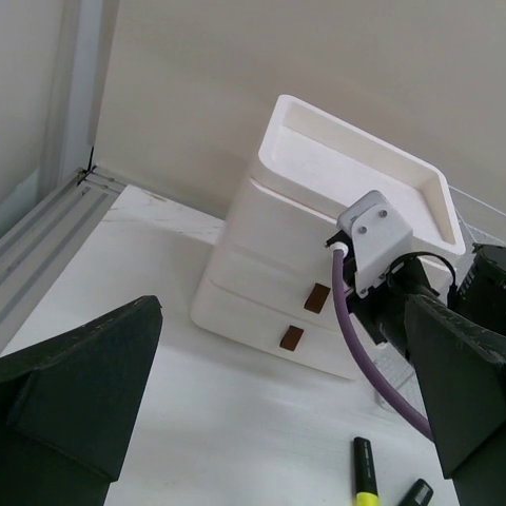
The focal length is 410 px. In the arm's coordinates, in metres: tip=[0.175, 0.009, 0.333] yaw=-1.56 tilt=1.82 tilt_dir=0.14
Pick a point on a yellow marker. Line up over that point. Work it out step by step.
Yellow marker: pixel (364, 468)
Going straight down, the gripper lands: below the picture
Error right in the picture ~ 0.241 m
Error up in the picture ~ 0.144 m
Picture right, in the arm's axes = (cos(yaw), sin(yaw)) = (cos(-1.56), sin(-1.56)) = (0.011, -1.000)
Picture up, in the arm's axes = (-sin(yaw), cos(yaw)) = (1.000, 0.011)
Move = error right * picture right + error up * picture up = 0.241 * (0.011, -1.000) + 0.144 * (1.000, 0.011) = (0.147, -0.239) m
Goal = tip + move = (0.175, 0.009) + (0.147, -0.239) = (0.322, -0.230) m
Length of the move = sqrt(0.147**2 + (-0.239)**2) = 0.281 m
Lined up to begin with (within 0.02 m)? 0.281 >= 0.02, so no
